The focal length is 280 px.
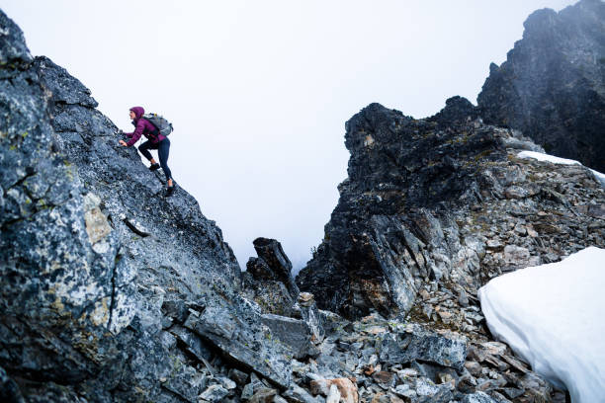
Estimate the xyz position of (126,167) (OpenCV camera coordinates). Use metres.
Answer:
(-6.64, -1.28, 10.43)

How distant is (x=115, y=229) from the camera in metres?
4.94

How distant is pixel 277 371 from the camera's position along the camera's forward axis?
268 inches

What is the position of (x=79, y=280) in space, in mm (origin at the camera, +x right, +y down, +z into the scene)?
(-3348, 1180, 4164)

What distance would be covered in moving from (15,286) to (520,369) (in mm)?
13788

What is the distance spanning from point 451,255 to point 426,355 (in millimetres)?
10395

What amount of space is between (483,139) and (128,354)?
3955 centimetres

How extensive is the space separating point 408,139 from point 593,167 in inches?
1217

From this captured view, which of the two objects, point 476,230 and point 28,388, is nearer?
point 28,388

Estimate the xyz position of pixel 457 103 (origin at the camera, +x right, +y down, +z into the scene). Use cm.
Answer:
(2388, -1518, 4278)

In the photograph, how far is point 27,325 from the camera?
3691 mm

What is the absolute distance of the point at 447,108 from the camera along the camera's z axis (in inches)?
1713

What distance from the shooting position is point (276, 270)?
46.3 ft

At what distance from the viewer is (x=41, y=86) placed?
4.32m

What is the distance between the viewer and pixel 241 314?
830cm

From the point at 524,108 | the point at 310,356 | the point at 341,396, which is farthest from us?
the point at 524,108

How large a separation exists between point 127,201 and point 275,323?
6.70 meters

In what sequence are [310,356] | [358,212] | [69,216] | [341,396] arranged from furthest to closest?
[358,212], [310,356], [341,396], [69,216]

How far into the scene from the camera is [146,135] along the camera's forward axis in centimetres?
1078

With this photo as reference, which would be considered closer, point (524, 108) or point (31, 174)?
point (31, 174)

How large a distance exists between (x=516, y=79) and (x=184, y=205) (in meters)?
72.8

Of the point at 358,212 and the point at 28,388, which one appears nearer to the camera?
the point at 28,388

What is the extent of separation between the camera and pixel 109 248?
183 inches
